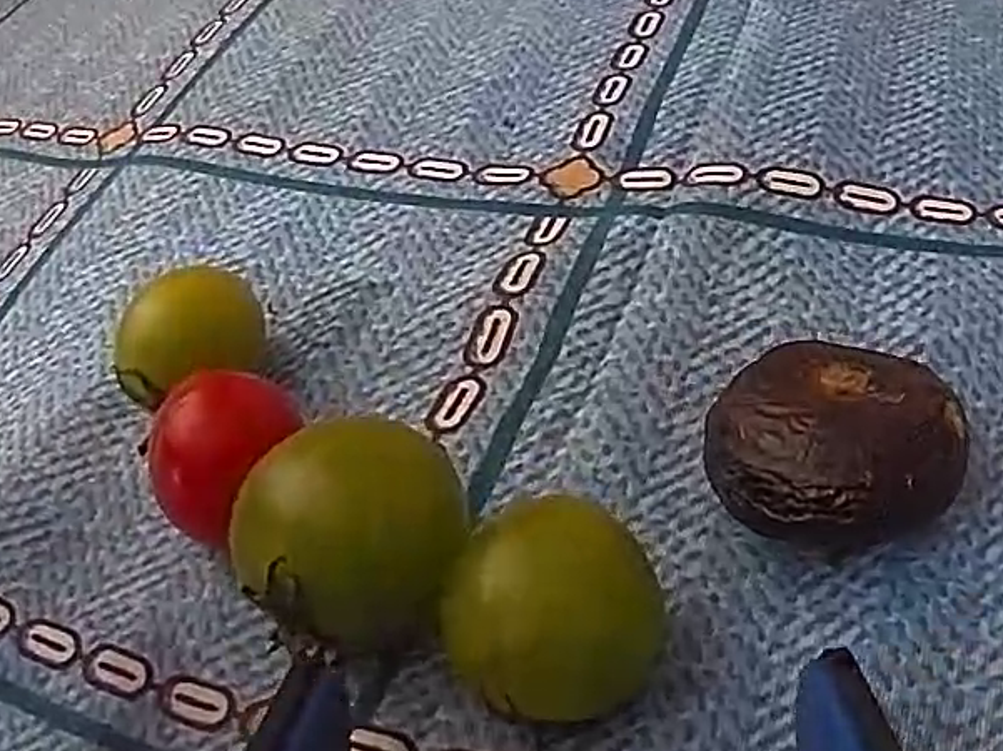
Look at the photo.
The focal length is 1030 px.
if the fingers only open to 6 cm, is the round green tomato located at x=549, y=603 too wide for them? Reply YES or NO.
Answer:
NO.
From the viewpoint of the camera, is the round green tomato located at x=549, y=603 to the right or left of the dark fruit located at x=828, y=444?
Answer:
Left.
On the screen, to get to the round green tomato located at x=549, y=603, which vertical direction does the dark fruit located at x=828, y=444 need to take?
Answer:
Down.
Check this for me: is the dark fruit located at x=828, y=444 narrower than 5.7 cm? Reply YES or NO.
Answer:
YES.
